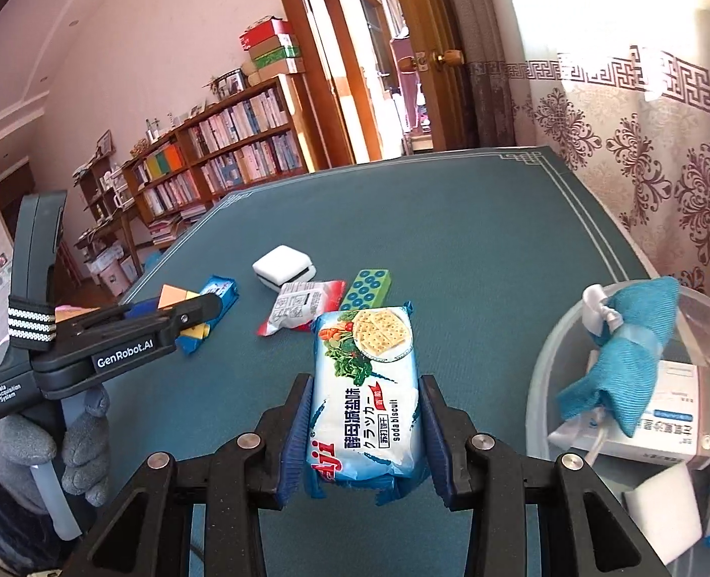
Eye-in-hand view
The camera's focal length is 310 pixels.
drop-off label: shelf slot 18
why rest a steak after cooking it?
so it keeps its juices
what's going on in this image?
A gripper is holding a snack pack above a dark green table scattered with small items, with a second gripper on the left and a bookshelf behind.
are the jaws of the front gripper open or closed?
closed on an object
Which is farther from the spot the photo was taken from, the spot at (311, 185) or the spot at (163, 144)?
spot at (163, 144)
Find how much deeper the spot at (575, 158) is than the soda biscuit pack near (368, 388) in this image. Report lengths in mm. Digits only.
273
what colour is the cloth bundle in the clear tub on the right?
The cloth bundle is teal blue.
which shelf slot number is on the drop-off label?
slot 18
